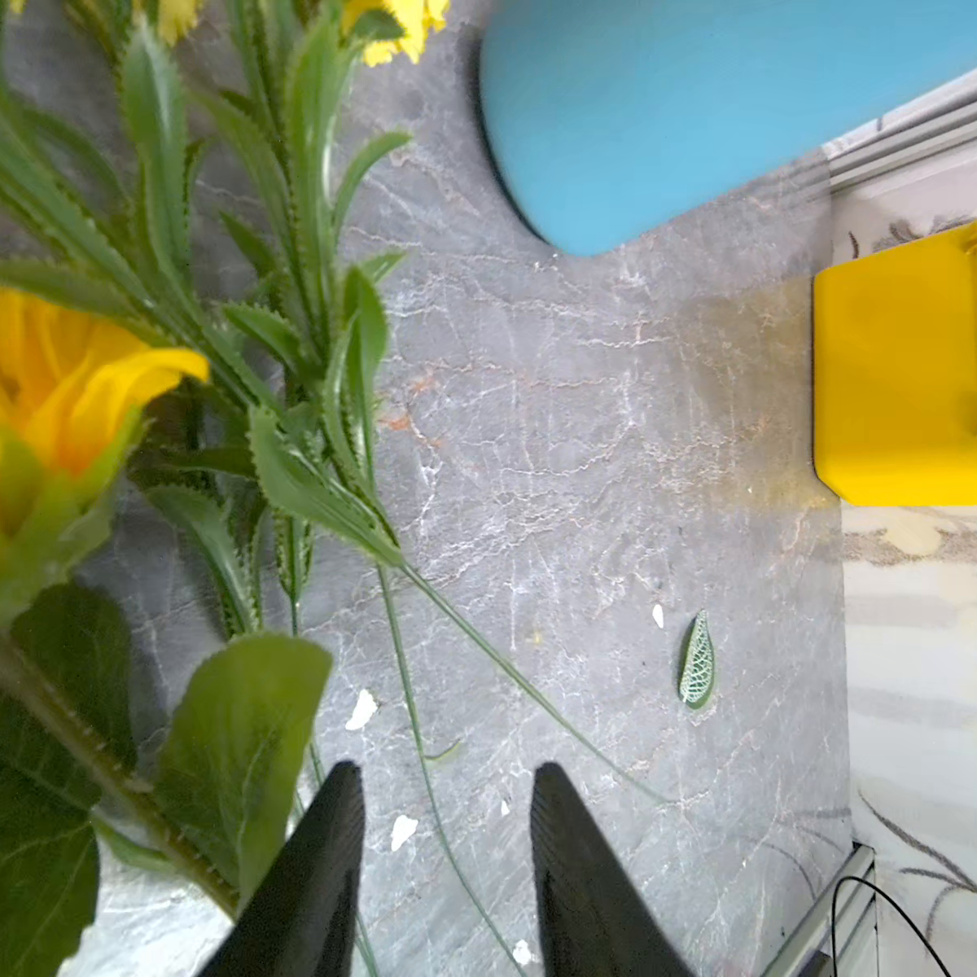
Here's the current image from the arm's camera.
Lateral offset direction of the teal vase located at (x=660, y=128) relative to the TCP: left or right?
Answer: Right
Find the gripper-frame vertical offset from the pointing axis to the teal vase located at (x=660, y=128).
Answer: 10.4 centimetres up
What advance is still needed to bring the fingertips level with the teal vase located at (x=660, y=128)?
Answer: 14.1 centimetres
